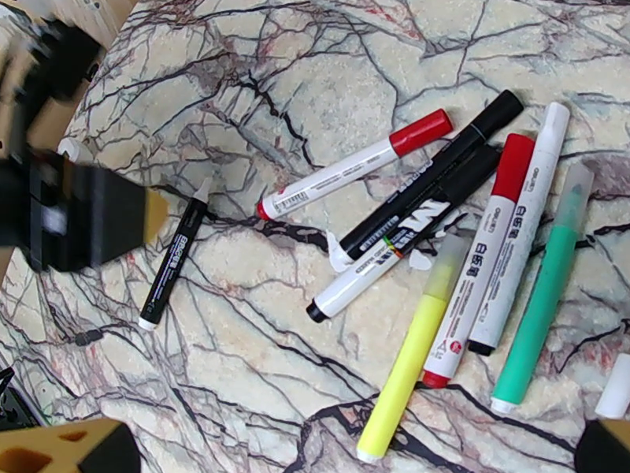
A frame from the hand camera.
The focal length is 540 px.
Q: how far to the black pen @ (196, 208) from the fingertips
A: 34.0 cm.
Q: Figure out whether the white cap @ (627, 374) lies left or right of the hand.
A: Right.
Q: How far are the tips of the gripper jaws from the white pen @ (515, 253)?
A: 18.6 cm.
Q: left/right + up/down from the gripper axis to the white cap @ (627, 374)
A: Right by 11.9 cm and down by 9.7 cm.
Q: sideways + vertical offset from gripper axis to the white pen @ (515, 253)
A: Right by 7.5 cm and down by 7.7 cm.
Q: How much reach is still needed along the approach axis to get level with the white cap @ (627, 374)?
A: 7.9 cm.
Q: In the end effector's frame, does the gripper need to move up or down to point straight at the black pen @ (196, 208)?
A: Down.
